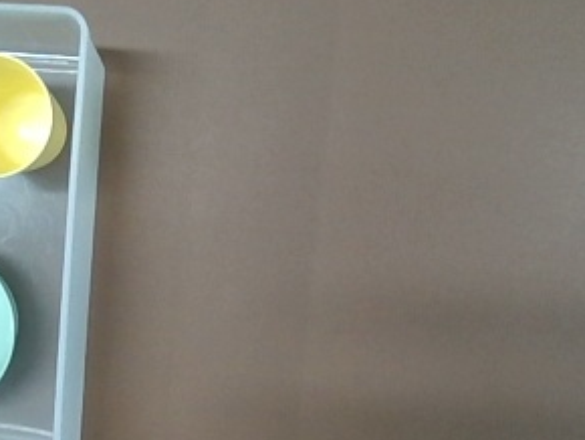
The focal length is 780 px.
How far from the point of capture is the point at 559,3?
22.83 inches

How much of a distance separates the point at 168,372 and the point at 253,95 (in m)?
0.21

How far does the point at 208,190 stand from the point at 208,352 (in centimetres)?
11.8

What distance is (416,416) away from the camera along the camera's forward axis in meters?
0.57

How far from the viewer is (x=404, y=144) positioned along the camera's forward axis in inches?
22.63

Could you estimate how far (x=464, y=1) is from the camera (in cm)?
57.7

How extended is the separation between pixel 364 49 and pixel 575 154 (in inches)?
6.60

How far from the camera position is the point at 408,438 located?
1.885 ft

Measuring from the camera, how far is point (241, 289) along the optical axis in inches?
22.43

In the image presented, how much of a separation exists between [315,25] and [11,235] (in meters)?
0.27

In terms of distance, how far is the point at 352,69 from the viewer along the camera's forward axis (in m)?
0.57

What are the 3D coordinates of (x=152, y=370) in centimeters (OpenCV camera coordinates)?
(-10.4, 11.2, 56.7)

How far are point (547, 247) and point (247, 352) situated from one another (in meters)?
0.23

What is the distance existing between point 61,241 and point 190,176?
0.350 feet

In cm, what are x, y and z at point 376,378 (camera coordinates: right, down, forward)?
(6.1, 11.7, 57.4)

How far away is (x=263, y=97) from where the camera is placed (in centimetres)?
57.1

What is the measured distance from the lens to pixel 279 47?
57.1 cm

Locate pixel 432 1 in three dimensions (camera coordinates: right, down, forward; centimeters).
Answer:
(9.6, -15.2, 57.6)
